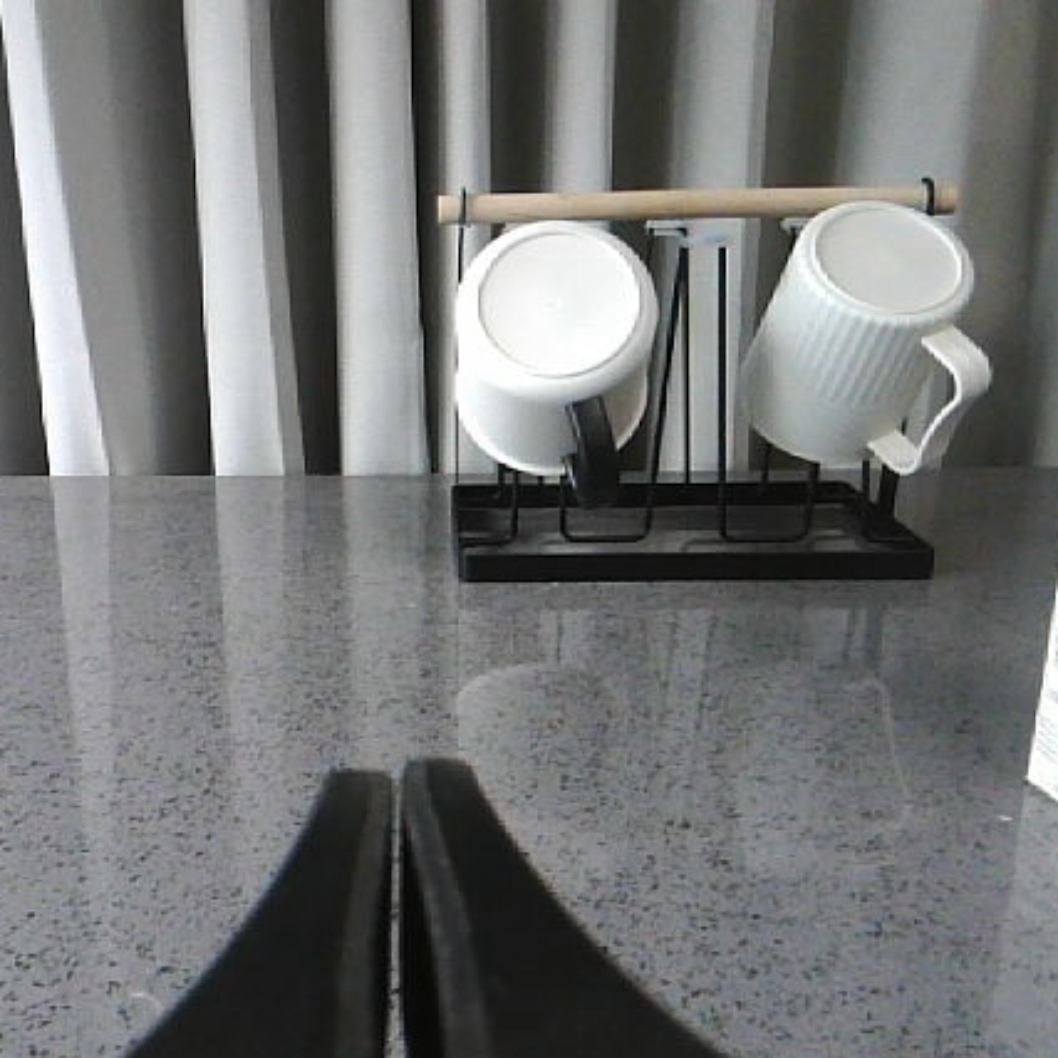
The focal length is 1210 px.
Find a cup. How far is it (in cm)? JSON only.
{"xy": [878, 278], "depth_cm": 51.6}
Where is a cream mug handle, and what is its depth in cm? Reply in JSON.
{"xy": [950, 345], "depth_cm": 50.6}
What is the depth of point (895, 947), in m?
0.312
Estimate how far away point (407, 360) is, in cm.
74.4
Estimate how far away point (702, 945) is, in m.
0.313
